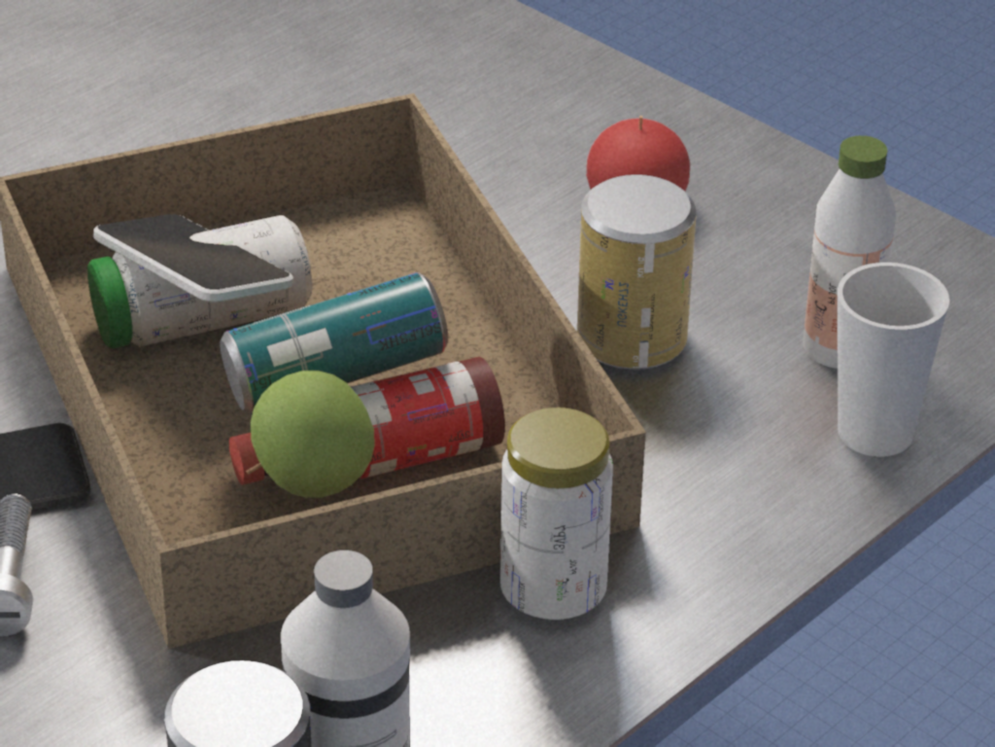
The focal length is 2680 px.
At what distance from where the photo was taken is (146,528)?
5.038 feet

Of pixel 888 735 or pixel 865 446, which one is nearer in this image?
pixel 865 446

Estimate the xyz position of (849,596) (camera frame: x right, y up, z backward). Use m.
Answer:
(0.347, -0.220, -2.643)

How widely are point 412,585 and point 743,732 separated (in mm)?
960

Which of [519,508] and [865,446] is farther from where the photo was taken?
[865,446]

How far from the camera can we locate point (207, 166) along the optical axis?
185.4 cm

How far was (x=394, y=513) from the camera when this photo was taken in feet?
5.120

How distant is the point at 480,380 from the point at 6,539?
0.305 m

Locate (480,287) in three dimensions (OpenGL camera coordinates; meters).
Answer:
(-0.012, 0.059, -1.827)

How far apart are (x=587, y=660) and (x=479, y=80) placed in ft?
2.066

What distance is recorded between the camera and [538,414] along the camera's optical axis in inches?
60.75

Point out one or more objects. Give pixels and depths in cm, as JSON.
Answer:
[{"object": "jar", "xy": [556, 514], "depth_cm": 152.1}, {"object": "cup", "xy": [885, 353], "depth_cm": 163.9}]

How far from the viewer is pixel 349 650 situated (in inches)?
54.71

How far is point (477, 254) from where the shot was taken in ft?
5.961

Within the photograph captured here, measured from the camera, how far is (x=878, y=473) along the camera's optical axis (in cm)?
168.8

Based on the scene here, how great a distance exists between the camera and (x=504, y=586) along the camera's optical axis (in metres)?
1.583

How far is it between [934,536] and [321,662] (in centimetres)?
142.6

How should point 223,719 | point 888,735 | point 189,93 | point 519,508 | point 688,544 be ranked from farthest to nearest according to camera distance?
point 888,735, point 189,93, point 688,544, point 519,508, point 223,719
